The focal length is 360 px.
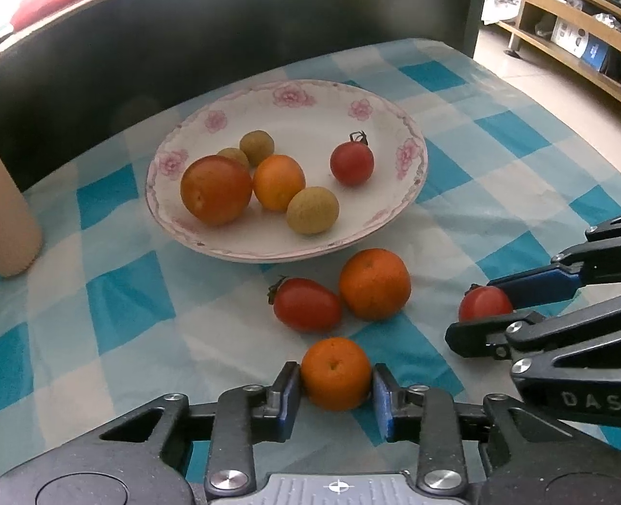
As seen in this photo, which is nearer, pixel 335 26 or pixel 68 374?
pixel 68 374

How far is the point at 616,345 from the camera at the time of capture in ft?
0.235

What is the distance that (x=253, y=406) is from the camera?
0.349 ft

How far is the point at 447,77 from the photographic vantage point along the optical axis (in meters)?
0.339

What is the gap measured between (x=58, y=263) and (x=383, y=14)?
0.402 meters

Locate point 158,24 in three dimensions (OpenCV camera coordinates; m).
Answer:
(-0.134, -0.200, 0.250)

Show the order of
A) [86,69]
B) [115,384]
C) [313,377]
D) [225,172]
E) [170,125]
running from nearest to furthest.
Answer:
[313,377] < [115,384] < [225,172] < [86,69] < [170,125]

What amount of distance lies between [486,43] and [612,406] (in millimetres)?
1570

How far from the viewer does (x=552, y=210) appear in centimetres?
22.5

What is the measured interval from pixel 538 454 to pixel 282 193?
0.183 metres

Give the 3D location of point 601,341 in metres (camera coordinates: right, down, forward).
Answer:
(0.083, 0.023, 0.076)

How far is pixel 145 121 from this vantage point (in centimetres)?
31.5

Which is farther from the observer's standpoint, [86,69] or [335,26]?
[335,26]

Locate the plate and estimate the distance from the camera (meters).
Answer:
[291,102], 0.283 meters

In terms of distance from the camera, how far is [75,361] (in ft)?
0.584

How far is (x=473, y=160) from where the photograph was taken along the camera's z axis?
25.9 centimetres

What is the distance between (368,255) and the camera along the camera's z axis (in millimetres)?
180

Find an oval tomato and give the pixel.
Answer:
(306, 304)
